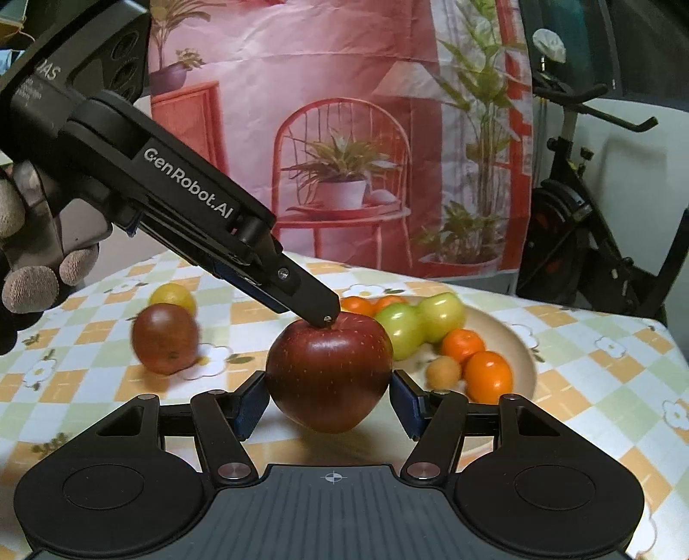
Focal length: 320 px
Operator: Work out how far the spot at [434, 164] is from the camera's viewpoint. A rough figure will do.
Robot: roughly 91cm
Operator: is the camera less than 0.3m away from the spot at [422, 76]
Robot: no
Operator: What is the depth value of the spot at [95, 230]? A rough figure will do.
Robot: roughly 11cm
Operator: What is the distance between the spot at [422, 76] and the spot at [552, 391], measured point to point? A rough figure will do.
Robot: roughly 94cm
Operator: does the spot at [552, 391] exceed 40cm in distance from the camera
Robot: no
